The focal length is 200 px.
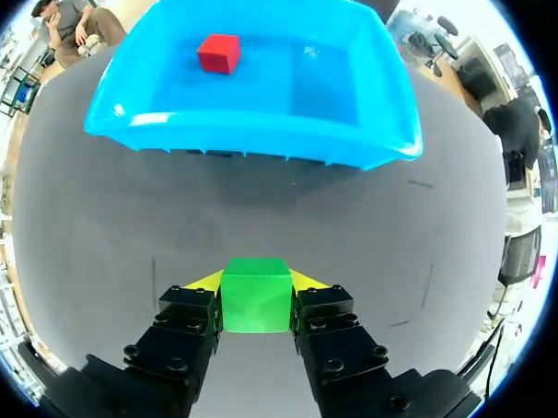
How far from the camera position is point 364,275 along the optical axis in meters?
0.164

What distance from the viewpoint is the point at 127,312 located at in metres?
0.139

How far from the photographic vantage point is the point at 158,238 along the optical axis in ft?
0.481

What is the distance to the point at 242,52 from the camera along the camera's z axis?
0.153 metres

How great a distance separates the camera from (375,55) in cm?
11.5

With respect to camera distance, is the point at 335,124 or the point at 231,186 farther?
the point at 231,186

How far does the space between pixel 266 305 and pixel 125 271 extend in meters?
0.154

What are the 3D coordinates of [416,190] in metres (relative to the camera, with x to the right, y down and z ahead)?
(0.150, -0.019, 0.173)

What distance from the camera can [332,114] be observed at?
6.35 inches

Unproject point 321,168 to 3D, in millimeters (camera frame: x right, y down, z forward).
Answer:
(37, -34, 162)

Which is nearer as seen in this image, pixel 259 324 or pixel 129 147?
pixel 259 324

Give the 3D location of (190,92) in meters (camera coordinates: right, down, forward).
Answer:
(-0.083, -0.112, 0.148)

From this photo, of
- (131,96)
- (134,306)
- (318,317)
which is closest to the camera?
(318,317)

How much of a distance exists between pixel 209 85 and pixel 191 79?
23 mm

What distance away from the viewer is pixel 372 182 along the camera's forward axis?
0.547ft

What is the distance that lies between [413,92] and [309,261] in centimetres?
15.8

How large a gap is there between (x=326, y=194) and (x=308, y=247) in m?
0.046

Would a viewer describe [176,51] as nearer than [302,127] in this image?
No

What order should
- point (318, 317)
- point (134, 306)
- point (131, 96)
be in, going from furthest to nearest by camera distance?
point (134, 306), point (131, 96), point (318, 317)

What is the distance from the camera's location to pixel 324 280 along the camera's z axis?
6.32 inches

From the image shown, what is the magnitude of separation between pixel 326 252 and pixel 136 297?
18.9cm

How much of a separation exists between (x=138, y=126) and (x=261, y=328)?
0.127 metres

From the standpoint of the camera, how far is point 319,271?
0.160 m
